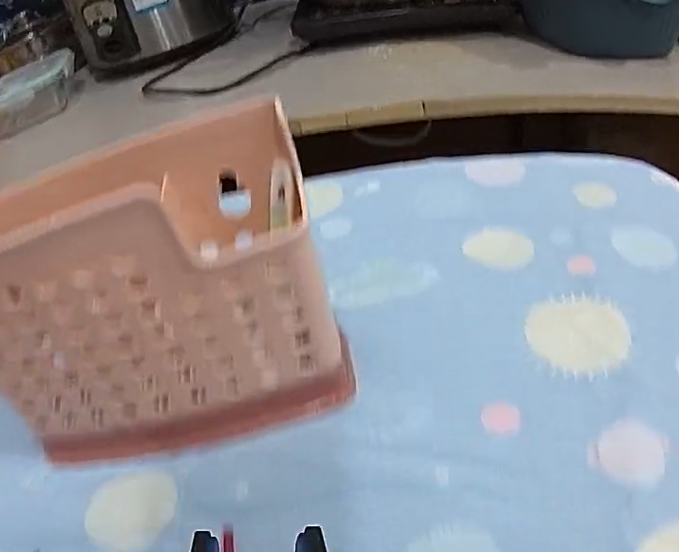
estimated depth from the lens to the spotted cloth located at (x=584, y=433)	258 millimeters.
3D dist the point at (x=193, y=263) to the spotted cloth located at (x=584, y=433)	195 millimeters.
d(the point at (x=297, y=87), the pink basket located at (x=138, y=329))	433 millimeters.
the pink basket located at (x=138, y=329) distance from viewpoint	250 millimeters.
